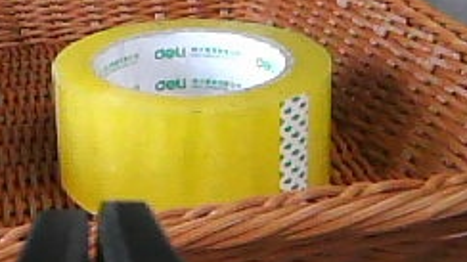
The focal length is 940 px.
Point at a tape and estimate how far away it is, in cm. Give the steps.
Location: (182, 111)
Edge pixels: (58, 124), (327, 99)
Apparent span = sqrt((327 - 58)**2 + (124 - 99)**2) = 270 px
True span ~ 10.2 cm
Distance from the camera = focal length * true span / apparent span = 940 * 10.2 / 270 = 35.5 cm
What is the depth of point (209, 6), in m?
0.56
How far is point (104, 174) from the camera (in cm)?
34.5
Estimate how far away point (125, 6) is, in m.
0.55
